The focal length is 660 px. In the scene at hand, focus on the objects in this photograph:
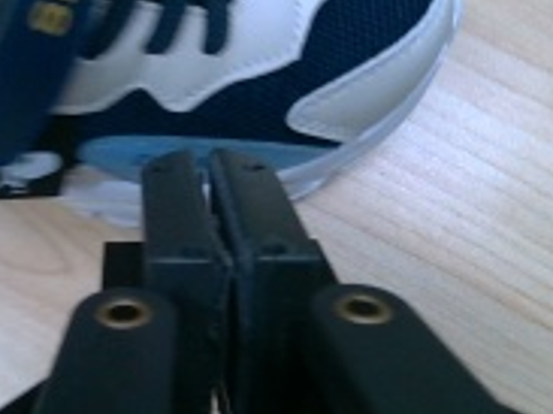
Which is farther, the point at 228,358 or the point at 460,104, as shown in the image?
the point at 460,104

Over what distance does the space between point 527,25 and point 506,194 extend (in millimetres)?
57

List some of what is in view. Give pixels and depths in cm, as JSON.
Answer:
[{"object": "shoe", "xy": [7, 22], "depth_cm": 10.3}]

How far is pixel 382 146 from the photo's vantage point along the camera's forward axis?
0.21 meters

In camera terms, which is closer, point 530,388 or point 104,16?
point 104,16

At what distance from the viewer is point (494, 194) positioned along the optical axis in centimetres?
21.4

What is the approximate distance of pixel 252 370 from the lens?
81 mm

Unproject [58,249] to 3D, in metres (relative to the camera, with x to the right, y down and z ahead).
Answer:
(-0.063, 0.013, 0.184)

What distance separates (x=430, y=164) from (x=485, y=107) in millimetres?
27

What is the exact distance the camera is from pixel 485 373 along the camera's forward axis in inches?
8.04

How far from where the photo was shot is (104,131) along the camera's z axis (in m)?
0.14

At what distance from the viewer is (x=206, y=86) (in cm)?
14.6

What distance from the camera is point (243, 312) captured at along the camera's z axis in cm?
8.1

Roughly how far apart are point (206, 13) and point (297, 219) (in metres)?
0.07

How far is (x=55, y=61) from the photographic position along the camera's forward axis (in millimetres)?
113

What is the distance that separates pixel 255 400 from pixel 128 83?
7.9 cm

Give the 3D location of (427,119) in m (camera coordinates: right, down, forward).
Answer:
(0.045, -0.027, 0.214)
